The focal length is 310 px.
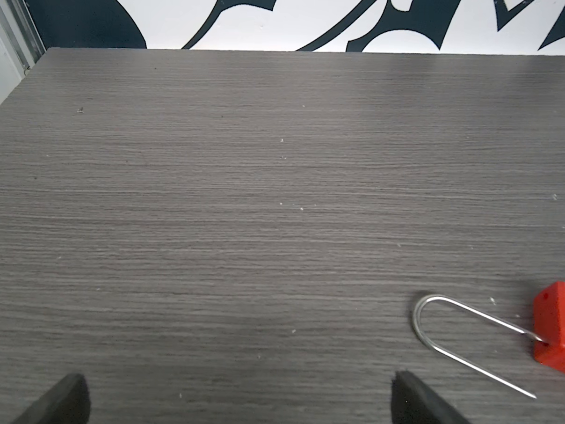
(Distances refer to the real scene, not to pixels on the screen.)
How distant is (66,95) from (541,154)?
44.5 cm

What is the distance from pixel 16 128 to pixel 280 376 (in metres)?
0.307

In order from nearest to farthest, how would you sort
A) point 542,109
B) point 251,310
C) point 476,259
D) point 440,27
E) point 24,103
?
point 251,310 → point 476,259 → point 24,103 → point 542,109 → point 440,27

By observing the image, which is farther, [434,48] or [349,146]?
[434,48]

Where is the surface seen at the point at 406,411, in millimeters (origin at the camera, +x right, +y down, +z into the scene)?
(34, 53, 95)

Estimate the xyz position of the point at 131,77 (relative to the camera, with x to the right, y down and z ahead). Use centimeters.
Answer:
(-16.9, -14.0, 32.8)

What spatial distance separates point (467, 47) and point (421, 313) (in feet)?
1.289

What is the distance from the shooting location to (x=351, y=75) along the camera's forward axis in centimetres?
36.5

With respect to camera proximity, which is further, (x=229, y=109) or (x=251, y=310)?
(x=229, y=109)

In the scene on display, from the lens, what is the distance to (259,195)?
0.778 feet

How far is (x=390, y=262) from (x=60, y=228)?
8.82 inches

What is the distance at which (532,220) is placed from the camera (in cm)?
24.9

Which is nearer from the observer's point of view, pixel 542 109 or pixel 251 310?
pixel 251 310

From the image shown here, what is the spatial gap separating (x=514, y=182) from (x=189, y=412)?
0.278m

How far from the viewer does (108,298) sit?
173 millimetres

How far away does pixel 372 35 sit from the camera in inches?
16.82

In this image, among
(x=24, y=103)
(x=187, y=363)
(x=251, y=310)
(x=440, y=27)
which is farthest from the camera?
(x=440, y=27)

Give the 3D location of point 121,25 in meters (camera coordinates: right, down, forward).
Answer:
(-0.211, -0.228, 0.383)

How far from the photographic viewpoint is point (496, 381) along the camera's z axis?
17.5cm

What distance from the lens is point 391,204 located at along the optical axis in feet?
0.803

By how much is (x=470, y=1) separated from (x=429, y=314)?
0.388 meters

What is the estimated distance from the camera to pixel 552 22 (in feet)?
1.440

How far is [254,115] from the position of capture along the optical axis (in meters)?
0.304
